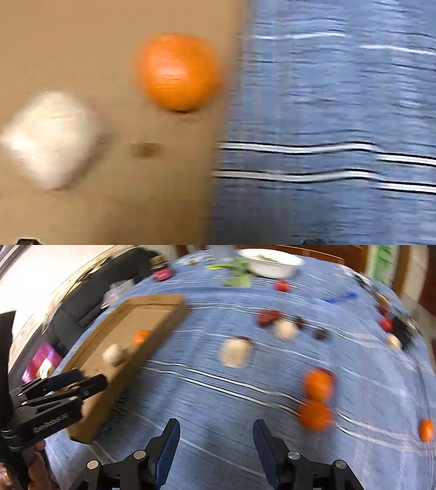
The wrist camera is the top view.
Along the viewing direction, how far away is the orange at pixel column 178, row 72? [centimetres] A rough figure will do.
20 cm.
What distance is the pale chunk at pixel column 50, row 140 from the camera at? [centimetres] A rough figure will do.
18 cm.
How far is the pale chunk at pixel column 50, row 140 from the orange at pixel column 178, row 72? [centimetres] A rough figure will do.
6 cm.
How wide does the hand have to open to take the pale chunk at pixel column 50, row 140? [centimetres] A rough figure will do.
4 cm.
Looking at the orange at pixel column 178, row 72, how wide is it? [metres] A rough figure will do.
0.04 m.
